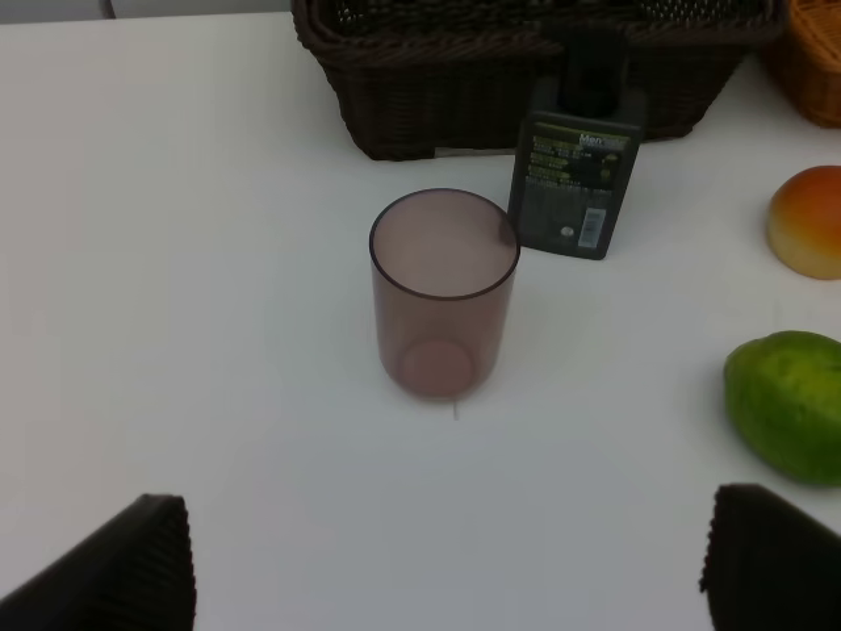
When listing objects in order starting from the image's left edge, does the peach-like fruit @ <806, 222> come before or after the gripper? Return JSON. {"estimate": "after"}
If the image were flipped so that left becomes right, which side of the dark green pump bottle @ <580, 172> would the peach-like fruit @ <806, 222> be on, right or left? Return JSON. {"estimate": "left"}
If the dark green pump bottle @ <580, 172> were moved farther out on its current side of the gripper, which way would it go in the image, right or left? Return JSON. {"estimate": "right"}
